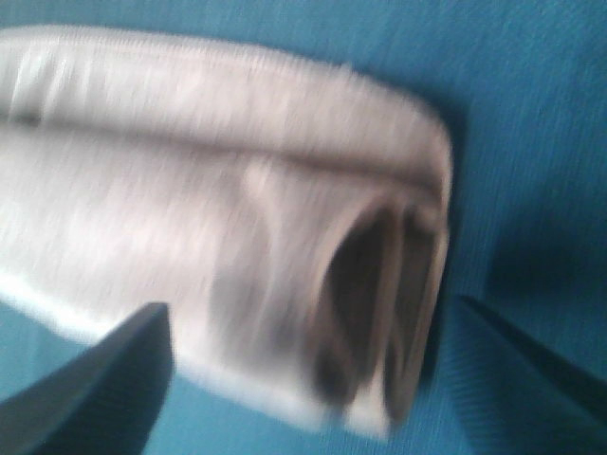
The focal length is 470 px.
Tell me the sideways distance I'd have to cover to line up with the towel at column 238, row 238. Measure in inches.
Estimate: 0.7 in to the left.
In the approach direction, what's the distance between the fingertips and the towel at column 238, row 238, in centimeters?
Around 1.4 cm forward.
